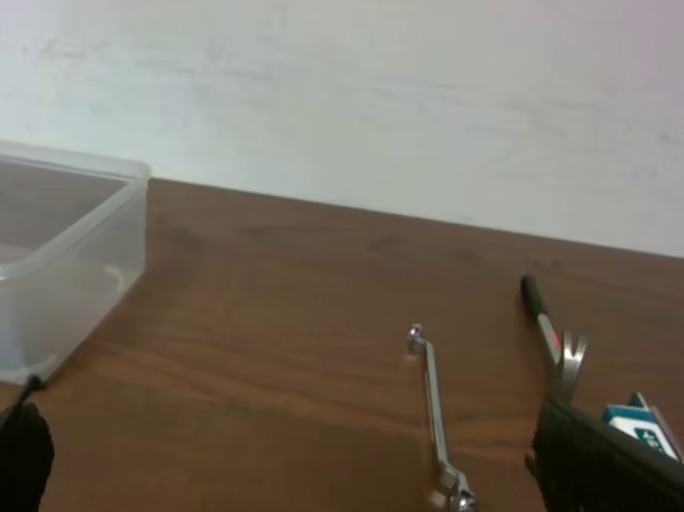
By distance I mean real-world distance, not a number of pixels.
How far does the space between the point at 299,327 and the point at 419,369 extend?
98mm

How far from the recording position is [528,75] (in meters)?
0.545

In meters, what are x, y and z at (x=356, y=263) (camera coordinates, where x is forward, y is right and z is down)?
(0.508, 0.012, 0.008)

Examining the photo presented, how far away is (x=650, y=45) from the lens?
1.721ft

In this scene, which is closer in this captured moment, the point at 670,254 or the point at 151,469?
the point at 151,469

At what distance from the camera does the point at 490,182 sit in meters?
0.602

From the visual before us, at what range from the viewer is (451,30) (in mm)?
529

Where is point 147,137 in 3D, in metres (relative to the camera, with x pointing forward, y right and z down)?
(0.607, -0.243, -0.148)

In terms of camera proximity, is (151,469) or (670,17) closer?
(151,469)

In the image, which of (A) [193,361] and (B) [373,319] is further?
(B) [373,319]

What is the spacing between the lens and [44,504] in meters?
0.244

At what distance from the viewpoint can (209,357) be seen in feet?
1.177

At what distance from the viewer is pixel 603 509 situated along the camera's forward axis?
0.270ft

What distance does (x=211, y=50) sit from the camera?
553mm

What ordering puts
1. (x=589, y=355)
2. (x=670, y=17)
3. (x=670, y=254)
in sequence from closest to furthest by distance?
1. (x=589, y=355)
2. (x=670, y=17)
3. (x=670, y=254)

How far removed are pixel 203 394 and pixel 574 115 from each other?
0.472 metres

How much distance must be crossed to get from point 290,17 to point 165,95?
0.173m

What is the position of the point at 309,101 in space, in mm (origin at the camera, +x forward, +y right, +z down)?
(573, -38, -175)

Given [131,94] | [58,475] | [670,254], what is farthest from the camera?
[670,254]

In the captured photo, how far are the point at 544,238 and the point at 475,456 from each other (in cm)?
36.4

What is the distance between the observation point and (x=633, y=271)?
1.880 ft

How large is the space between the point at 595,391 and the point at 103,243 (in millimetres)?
375

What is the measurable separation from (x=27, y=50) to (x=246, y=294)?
16.86 inches
